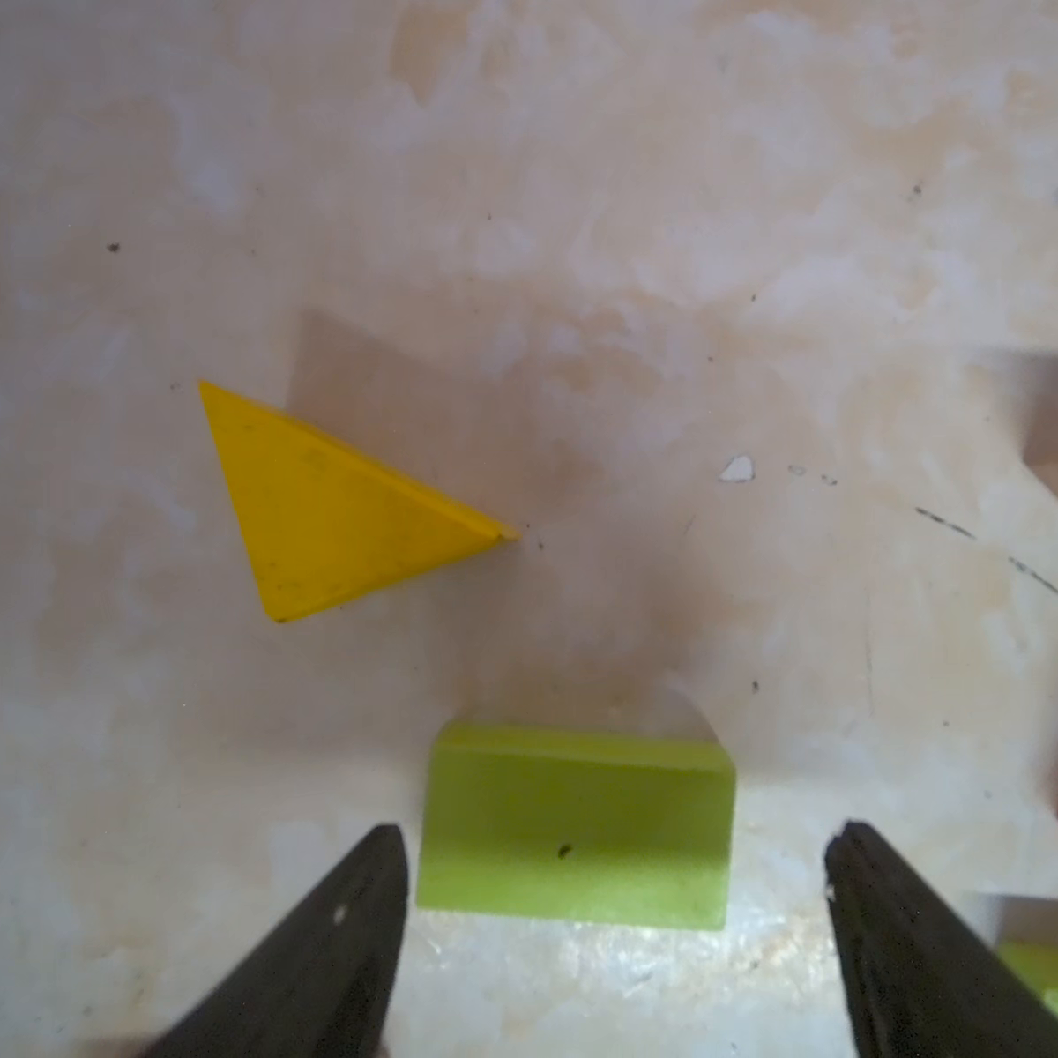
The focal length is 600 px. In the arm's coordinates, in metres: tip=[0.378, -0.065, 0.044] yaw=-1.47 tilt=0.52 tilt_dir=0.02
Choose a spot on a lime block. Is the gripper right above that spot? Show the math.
Lime block: at (577, 825)
Spot straight below the gripper: (614, 818)
Offset right in the picture ≈ -0.007 m
Offset up in the picture ≈ -0.001 m
Picture right, in the arm's axes = (cos(yaw), sin(yaw)) = (cos(-1.47), sin(-1.47)) = (0.101, -0.995)
Picture up, in the arm's axes = (-sin(yaw), cos(yaw)) = (0.995, 0.101)
Move = offset right × picture right + offset up × picture up = -0.007 × (0.101, -0.995) + (-0.001) × (0.995, 0.101) = (-0.002, 0.007) m
Target = tip + move = (0.378, -0.065) + (-0.002, 0.007) = (0.376, -0.058) m
Distance to move = √((-0.002)² + 0.007²) = 0.007 m
Lined up (within 0.02 m)? 0.007 < 0.02, so yes
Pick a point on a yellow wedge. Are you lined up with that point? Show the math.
Yellow wedge: at (328, 512)
Spot straight below the gripper: (614, 818)
Offset right in the picture ≈ -0.048 m
Offset up in the picture ≈ 0.052 m
Picture right, in the arm's axes = (cos(yaw), sin(yaw)) = (cos(-1.47), sin(-1.47)) = (0.101, -0.995)
Picture up, in the arm's axes = (-sin(yaw), cos(yaw)) = (0.995, 0.101)
Move = offset right × picture right + offset up × picture up = -0.048 × (0.101, -0.995) + 0.052 × (0.995, 0.101) = (0.047, 0.053) m
Target = tip + move = (0.378, -0.065) + (0.047, 0.053) = (0.425, -0.012) m
Distance to move = √(0.047² + 0.053²) = 0.071 m
Lined up (within 0.02 m)? 0.071 ≥ 0.02, so no
